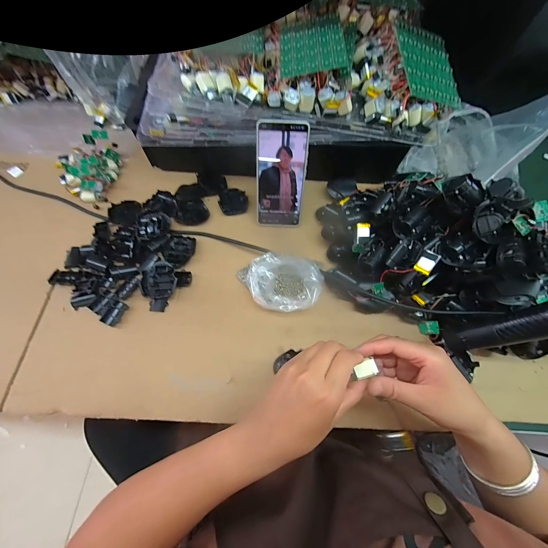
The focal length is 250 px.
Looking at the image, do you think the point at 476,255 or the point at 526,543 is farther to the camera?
the point at 476,255

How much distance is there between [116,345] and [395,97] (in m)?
0.539

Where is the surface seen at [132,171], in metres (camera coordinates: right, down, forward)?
(-0.286, -0.206, 0.511)

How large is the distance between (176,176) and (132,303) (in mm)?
259

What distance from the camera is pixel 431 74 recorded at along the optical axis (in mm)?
371

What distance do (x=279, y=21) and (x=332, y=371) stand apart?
1.810 feet

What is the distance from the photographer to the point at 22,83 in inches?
22.45

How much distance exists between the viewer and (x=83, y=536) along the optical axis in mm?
245

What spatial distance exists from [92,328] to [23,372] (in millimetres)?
99

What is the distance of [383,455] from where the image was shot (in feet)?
0.971

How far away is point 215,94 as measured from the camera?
36.5cm

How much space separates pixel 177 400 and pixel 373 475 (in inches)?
10.05

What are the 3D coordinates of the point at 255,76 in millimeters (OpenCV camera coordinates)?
(-27, -288, 370)

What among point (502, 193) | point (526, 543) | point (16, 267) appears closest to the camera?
point (526, 543)

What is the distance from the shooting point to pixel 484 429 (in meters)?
0.237

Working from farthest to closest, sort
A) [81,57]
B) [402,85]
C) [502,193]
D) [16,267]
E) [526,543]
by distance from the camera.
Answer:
[16,267] > [81,57] > [402,85] > [502,193] > [526,543]

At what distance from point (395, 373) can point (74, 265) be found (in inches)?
19.70

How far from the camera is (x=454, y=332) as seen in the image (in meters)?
0.372

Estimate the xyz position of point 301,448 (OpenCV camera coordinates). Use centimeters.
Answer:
(2.5, 15.7, 22.9)

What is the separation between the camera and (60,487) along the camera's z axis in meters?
0.897

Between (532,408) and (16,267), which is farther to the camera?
(16,267)

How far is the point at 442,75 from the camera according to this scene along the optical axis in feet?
1.248
